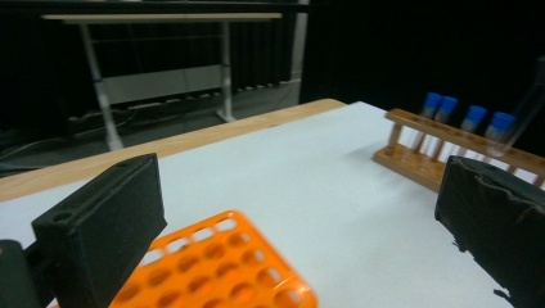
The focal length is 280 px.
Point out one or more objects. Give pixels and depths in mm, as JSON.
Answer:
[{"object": "orange plastic rack", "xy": [219, 270], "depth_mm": 217}]

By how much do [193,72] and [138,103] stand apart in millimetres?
586

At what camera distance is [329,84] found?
58.82 inches

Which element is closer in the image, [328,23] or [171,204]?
[171,204]

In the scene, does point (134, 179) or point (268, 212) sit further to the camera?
point (268, 212)

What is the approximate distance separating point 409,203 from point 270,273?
24.2 centimetres

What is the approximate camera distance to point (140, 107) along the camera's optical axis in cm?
209.0

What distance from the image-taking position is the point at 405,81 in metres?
1.11

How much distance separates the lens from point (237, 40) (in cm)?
224.3

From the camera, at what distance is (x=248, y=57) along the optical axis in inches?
93.71

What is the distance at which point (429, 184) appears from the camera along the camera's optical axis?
399mm

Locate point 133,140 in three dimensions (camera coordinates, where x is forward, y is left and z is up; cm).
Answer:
(169.3, 85.0, 8.7)

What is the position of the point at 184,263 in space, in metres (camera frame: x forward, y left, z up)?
(0.219, 0.070, -0.086)

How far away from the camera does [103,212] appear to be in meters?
0.06

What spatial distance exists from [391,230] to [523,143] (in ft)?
2.44

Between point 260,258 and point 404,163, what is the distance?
0.989 ft

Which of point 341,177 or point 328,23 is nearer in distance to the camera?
point 341,177

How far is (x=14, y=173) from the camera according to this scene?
1.38m
